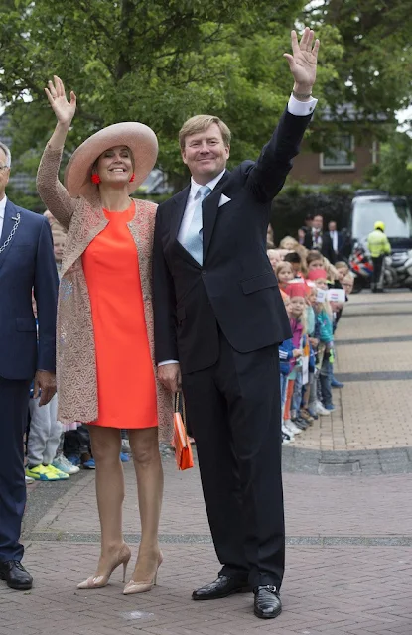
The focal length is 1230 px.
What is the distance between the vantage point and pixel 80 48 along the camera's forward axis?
10.5 meters

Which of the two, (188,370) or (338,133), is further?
(338,133)

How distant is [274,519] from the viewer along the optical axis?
555 centimetres

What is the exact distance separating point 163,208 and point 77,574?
6.16 feet

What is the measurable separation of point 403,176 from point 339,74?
1248 cm

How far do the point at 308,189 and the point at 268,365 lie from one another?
33462mm

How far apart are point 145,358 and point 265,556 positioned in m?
1.08

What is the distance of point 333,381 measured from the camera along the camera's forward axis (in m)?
14.6

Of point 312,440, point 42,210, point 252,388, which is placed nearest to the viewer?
point 252,388

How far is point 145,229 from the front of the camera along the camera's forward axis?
5.90 meters

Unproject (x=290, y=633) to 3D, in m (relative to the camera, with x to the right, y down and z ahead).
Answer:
(0.35, 1.30, 5.09)

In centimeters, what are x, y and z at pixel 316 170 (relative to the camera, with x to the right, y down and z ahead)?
(463, -619, 5184)

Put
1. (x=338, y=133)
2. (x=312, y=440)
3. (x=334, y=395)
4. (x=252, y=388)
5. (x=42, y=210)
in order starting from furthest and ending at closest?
1. (x=42, y=210)
2. (x=338, y=133)
3. (x=334, y=395)
4. (x=312, y=440)
5. (x=252, y=388)

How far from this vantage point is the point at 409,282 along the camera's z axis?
32.1m

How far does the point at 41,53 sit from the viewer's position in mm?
10617

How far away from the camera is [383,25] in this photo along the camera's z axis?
22812mm

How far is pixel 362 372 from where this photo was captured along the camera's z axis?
51.0ft

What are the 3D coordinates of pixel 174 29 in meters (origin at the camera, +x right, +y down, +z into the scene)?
(-0.27, -2.45, 10.48)

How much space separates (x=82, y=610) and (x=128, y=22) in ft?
20.0

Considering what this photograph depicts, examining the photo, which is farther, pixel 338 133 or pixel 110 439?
pixel 338 133

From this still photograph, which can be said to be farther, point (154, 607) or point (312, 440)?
point (312, 440)

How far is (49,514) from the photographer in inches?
301

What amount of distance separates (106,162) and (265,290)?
104 centimetres
